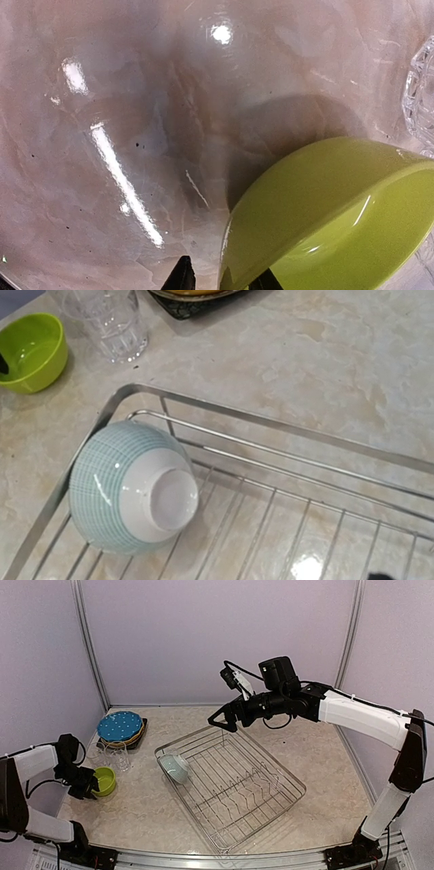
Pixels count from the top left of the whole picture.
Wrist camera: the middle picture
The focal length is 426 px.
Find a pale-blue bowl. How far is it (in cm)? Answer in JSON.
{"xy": [124, 488], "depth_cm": 29.4}
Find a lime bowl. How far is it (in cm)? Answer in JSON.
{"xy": [28, 353], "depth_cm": 56.0}
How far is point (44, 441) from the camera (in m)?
0.479
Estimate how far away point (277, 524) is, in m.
0.355
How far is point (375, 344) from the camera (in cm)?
43.2
